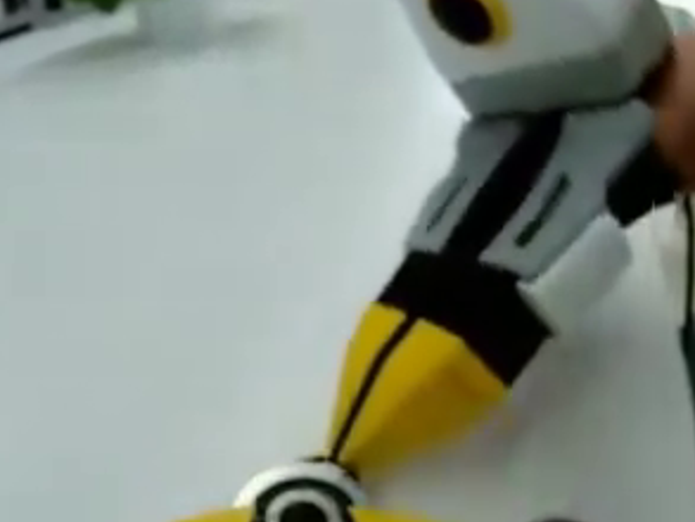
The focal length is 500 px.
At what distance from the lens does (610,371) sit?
0.194 m

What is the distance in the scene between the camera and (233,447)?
0.157 meters

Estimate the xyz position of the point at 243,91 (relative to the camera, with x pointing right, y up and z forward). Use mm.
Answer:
(-98, 165, 463)

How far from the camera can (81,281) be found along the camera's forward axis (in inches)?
8.71

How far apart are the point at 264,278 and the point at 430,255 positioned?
9.7 centimetres

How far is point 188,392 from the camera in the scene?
0.175 m

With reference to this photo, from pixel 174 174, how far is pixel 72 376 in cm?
17.5

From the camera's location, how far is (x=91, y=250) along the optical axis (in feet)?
0.793

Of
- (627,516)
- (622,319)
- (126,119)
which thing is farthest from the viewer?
(126,119)

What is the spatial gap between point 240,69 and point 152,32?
0.856 feet

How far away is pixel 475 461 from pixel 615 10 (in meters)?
0.146

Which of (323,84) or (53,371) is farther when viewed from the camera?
(323,84)

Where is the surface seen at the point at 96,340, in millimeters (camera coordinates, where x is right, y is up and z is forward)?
(-105, -33, 191)

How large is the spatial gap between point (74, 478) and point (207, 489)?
1.83 inches

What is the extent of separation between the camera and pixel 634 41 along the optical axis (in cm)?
11.7

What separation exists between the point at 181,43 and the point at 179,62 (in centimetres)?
12.6

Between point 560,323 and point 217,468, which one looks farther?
point 217,468

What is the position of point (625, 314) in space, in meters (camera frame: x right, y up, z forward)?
(0.140, -0.025, 0.226)

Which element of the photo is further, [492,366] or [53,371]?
[53,371]

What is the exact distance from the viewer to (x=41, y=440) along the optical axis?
0.486ft

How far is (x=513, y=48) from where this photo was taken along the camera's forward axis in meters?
0.134

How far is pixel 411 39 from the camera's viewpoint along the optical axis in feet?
2.362

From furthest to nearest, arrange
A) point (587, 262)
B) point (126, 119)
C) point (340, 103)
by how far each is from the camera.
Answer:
point (340, 103)
point (126, 119)
point (587, 262)
